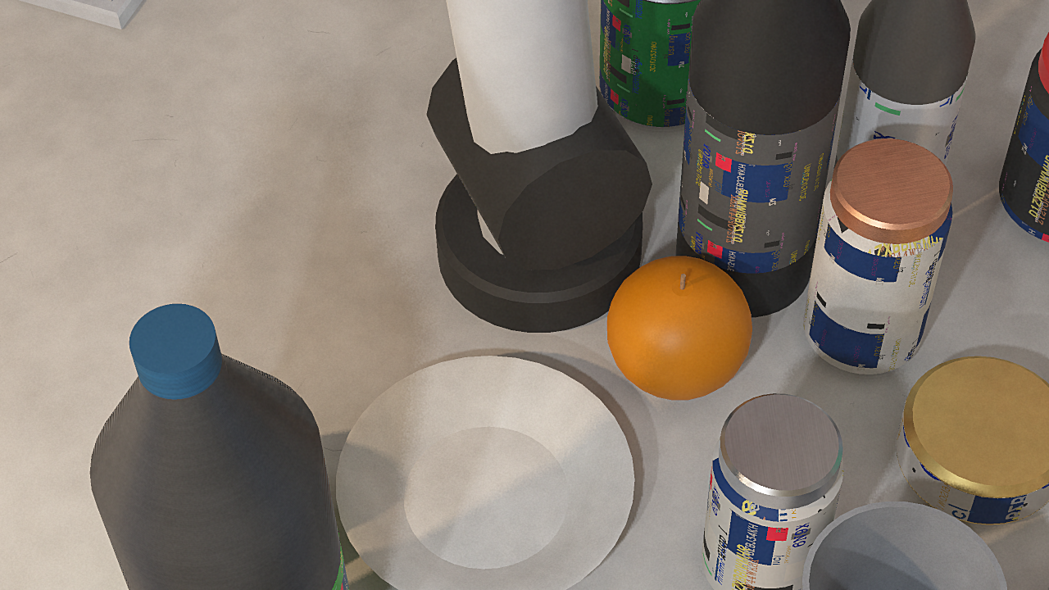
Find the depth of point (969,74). 1161 mm
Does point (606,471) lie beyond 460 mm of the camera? yes
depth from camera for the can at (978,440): 963 mm
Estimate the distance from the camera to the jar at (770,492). 856 mm
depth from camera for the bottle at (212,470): 691 mm
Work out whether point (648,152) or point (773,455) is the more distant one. point (648,152)
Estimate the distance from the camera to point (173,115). 1152 mm
